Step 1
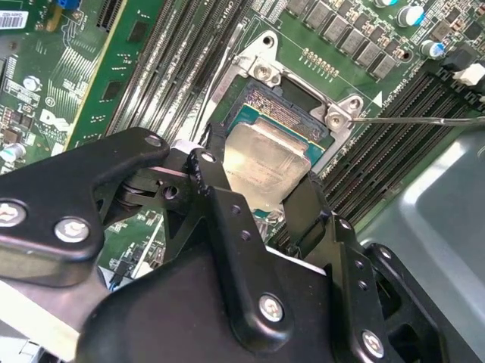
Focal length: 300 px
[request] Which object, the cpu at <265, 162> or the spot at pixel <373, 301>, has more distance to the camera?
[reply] The cpu at <265, 162>
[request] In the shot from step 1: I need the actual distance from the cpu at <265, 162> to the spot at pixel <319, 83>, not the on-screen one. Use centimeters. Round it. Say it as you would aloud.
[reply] Five centimetres
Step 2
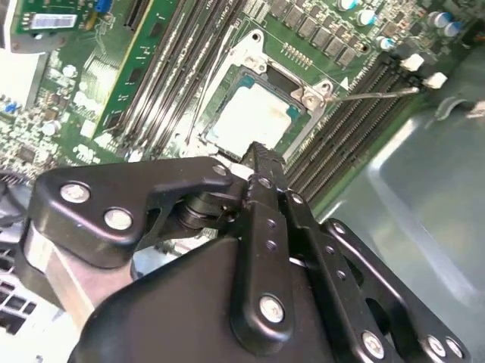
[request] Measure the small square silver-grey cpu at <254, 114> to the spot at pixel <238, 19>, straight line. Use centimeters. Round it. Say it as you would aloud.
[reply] Six centimetres
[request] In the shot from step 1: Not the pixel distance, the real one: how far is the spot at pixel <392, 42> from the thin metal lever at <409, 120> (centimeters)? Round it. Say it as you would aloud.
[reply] Four centimetres
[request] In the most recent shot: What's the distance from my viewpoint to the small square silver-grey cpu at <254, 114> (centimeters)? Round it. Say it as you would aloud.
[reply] Twenty centimetres
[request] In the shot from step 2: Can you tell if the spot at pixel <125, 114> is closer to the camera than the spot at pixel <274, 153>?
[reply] Nope
